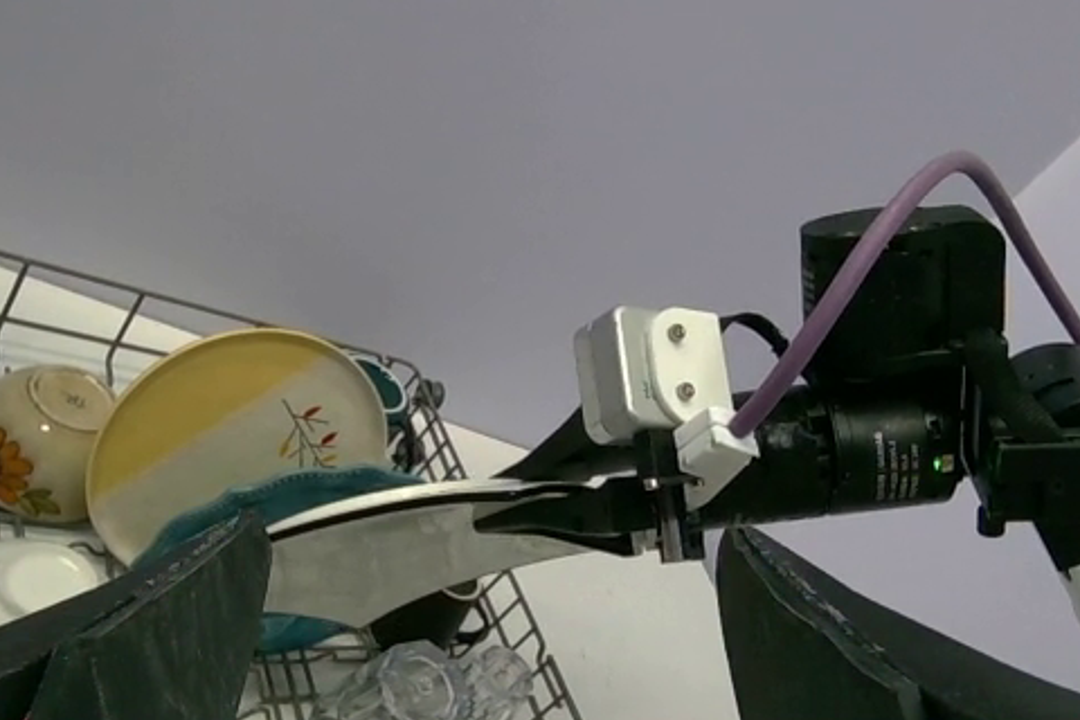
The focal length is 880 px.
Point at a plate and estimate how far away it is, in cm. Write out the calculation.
Location: (255, 406)
Edge pixels: (85, 482), (364, 374)
Span in the image = sqrt((364 - 85)^2 + (482 - 374)^2) = 299 px
True span ≈ 19.5 cm
Distance from the camera = focal length * true span / span in the image = 880 * 19.5 / 299 = 57.4 cm
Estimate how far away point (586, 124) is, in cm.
79.3
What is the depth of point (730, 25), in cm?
76.1
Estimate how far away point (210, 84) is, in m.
0.684
